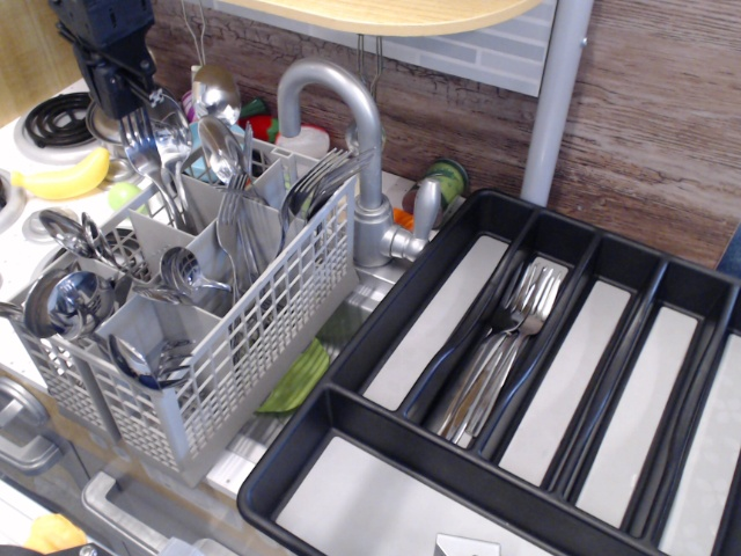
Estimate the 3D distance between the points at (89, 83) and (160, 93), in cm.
6.5
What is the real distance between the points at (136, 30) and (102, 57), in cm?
3.1
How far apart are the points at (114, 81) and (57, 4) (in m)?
0.067
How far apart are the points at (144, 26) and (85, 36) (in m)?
0.038
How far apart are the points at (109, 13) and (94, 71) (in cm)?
5.8
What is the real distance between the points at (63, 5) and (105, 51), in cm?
5.7
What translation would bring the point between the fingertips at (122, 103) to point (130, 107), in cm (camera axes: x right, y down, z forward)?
0.8, 0.4, -0.7
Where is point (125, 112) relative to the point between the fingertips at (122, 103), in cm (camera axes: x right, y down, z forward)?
0.5, 0.9, -0.7
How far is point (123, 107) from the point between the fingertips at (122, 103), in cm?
1.5
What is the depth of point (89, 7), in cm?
42.9
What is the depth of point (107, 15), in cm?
44.2
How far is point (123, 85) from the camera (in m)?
0.479
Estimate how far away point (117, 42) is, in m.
0.460
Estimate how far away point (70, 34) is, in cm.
48.7
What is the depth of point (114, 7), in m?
0.443
